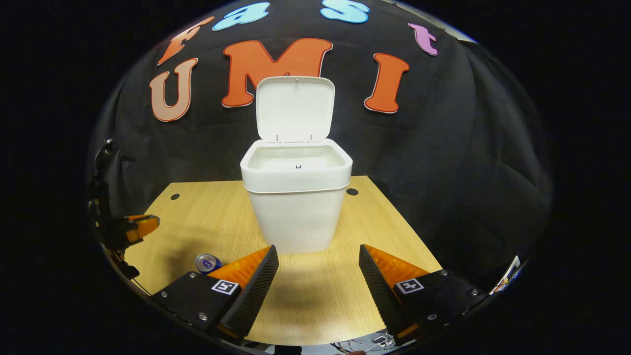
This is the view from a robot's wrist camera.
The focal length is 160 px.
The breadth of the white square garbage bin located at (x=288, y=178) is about 19 cm.
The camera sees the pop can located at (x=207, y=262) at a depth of 22 cm.
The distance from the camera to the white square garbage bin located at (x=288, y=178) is 24 cm.
